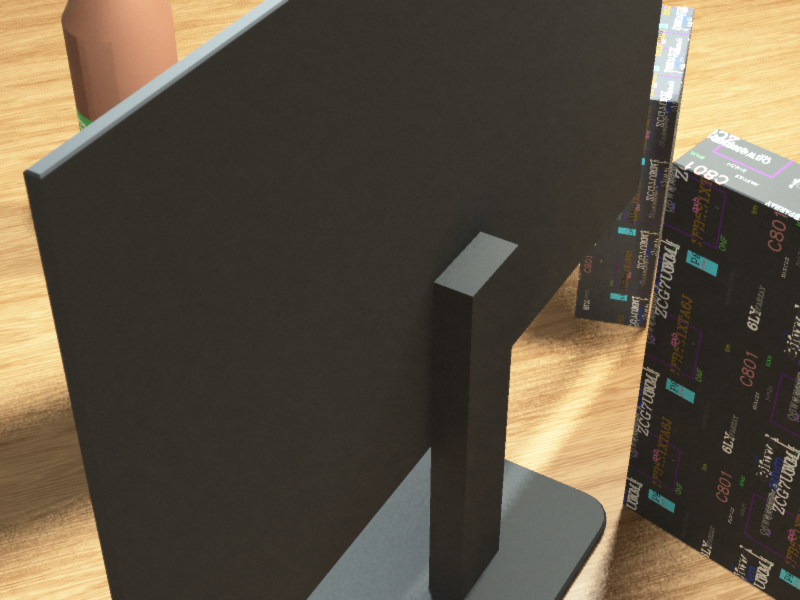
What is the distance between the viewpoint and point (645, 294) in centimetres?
117.1

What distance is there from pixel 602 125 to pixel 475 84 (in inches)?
9.05

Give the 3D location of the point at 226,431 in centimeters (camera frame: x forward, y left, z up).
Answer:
(64.6, 7.9, -6.0)

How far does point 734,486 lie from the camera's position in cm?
94.7

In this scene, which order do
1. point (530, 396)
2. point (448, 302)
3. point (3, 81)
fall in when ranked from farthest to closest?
point (3, 81) → point (530, 396) → point (448, 302)

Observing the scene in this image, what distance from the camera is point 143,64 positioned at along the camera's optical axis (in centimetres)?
112.2

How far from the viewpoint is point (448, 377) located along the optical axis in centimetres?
83.6

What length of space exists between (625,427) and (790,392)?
9.62 inches

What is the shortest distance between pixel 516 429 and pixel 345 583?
0.204 metres

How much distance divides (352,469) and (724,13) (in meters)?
1.009

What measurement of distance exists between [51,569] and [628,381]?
0.470m

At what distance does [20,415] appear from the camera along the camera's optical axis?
3.657 feet

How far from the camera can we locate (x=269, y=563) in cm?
73.4

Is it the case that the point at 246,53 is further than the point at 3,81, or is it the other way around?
the point at 3,81

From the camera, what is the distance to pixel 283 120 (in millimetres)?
599

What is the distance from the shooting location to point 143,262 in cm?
54.4

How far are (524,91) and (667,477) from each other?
31.8cm

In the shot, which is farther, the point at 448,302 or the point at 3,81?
the point at 3,81

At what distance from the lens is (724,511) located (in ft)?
3.171

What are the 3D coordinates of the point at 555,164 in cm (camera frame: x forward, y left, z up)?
(91.2, -10.0, 8.7)

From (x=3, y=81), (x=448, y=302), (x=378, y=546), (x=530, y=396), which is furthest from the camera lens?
(x=3, y=81)

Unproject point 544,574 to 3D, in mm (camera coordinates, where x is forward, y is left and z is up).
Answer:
(979, -100, -190)

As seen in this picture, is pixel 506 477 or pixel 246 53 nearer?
pixel 246 53
